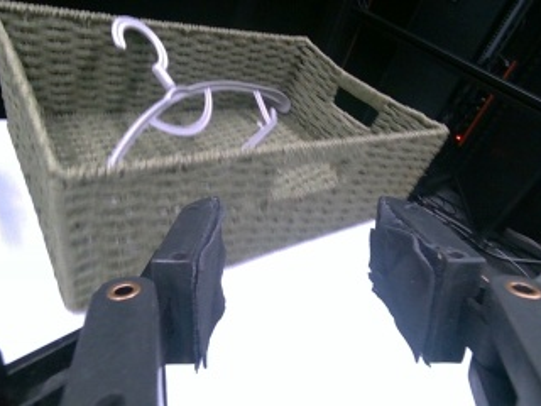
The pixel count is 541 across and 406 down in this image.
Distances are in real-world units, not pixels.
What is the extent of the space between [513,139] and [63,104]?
1.776 m

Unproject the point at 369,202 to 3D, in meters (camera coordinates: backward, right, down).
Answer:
(-0.404, 0.108, -0.001)

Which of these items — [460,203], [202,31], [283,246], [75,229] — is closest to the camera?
[75,229]

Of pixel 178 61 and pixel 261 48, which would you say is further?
pixel 261 48

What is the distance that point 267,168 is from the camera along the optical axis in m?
0.267

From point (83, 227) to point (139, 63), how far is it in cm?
28.0

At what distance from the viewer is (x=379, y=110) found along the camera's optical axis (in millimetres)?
462

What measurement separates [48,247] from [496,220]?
169.6 centimetres

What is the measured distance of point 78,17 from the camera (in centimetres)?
35.8

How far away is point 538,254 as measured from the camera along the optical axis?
69.49 inches

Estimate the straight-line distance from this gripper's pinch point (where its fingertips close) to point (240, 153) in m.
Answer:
0.140

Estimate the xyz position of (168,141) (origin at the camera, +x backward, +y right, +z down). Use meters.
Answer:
(-0.437, -0.122, -0.074)

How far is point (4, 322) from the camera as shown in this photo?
232 mm

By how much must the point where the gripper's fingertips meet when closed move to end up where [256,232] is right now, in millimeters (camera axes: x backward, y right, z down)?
(-201, -20, 17)

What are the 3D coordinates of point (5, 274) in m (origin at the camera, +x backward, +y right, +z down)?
(-0.256, -0.188, 0.051)

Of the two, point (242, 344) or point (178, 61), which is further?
point (178, 61)

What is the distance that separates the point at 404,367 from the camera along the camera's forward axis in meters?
0.294

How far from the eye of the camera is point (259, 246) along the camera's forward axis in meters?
0.331

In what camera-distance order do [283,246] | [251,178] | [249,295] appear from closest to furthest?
1. [251,178]
2. [249,295]
3. [283,246]

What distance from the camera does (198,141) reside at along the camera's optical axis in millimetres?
456

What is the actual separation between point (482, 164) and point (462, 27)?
2.138ft

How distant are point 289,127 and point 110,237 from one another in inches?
14.95

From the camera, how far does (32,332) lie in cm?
23.2

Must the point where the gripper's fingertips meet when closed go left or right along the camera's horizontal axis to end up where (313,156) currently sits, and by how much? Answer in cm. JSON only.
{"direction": "right", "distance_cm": 2.6}

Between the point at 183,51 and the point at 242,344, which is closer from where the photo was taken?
the point at 242,344

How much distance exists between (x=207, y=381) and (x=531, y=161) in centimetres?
163.4

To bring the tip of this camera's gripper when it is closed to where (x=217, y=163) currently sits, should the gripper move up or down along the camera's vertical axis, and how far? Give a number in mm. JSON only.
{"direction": "up", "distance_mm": 34}
